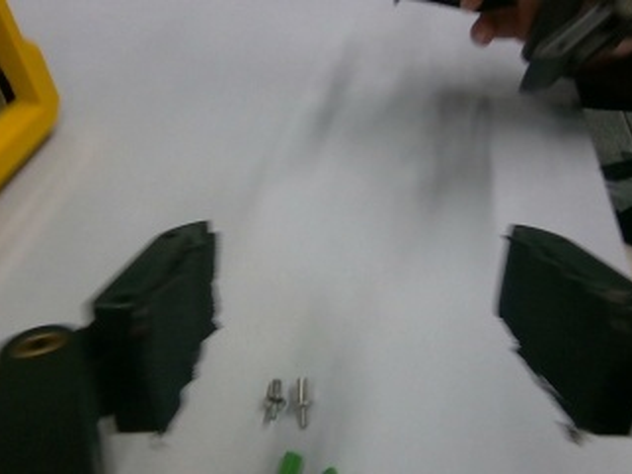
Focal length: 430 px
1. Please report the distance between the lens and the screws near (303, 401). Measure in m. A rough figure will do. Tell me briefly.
Looking through the camera, the screws near (303, 401) is about 0.18 metres away.
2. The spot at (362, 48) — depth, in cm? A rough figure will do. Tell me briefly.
The camera is separated from the spot at (362, 48) by 36 centimetres.
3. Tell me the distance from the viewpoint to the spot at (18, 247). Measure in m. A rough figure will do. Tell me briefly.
Relative to the camera, the spot at (18, 247) sits at a depth of 0.21 metres.
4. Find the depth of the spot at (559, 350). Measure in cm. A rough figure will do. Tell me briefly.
The estimated depth of the spot at (559, 350) from the camera is 8 centimetres.
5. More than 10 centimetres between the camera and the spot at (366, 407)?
yep
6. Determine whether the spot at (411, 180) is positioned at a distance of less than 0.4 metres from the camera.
yep
